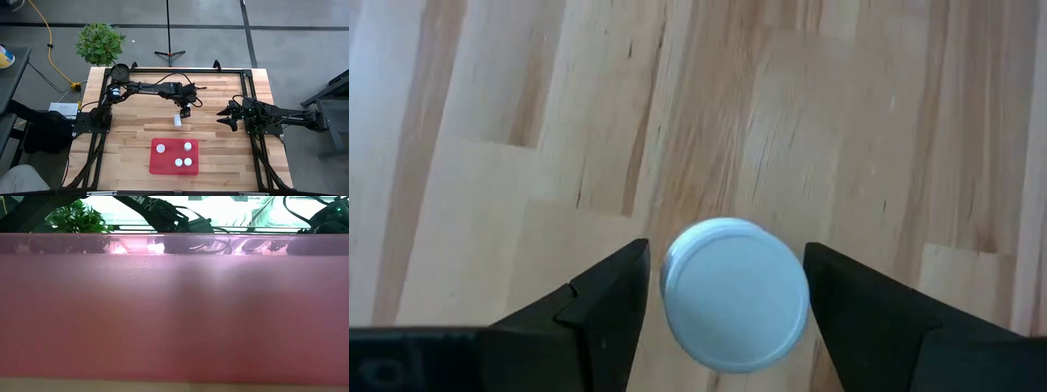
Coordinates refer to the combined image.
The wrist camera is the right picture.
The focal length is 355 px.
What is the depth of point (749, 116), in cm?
16.0
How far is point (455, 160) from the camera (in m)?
0.154
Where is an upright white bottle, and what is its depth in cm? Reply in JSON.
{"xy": [737, 293], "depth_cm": 8.5}
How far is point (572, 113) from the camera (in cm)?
15.7
